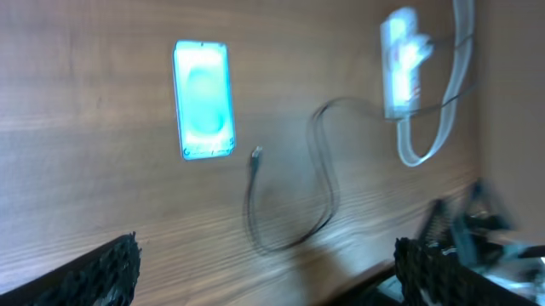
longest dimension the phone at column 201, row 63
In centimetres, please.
around 15.4 centimetres

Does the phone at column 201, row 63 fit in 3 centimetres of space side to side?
no

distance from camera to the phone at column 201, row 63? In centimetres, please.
around 36.3 centimetres

